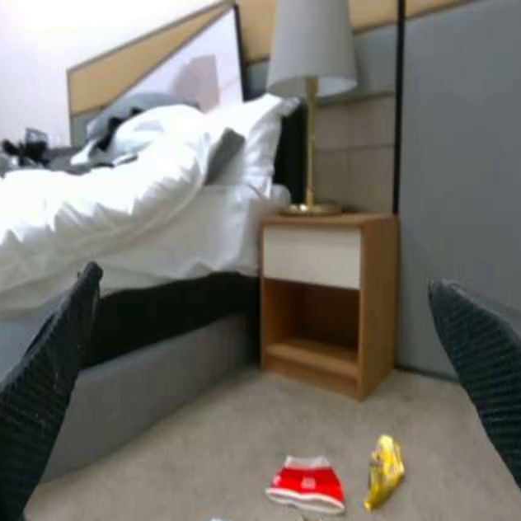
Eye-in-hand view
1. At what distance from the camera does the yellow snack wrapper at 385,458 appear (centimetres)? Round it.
91 cm
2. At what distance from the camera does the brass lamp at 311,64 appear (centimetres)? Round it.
125 cm
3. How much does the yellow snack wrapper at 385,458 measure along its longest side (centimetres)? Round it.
14 cm
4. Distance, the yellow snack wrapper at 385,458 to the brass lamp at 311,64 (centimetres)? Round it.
89 cm
